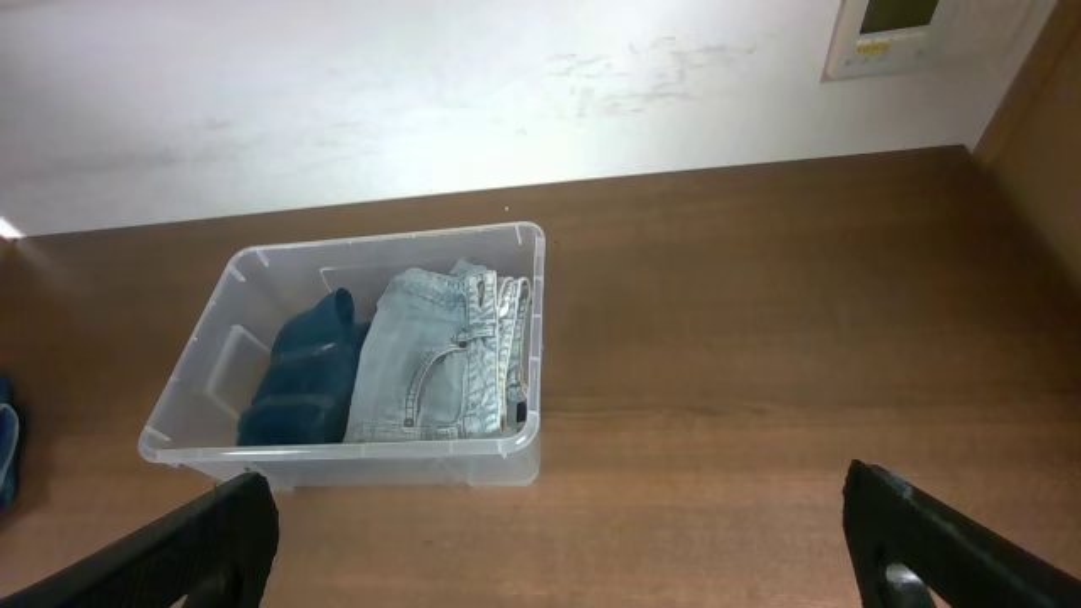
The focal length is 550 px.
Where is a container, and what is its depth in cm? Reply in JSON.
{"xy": [276, 279], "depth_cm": 70.0}
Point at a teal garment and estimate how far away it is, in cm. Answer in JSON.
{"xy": [298, 414], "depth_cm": 59.4}
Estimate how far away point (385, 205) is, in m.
0.914
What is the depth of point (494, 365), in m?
0.553
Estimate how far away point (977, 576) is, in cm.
6.2
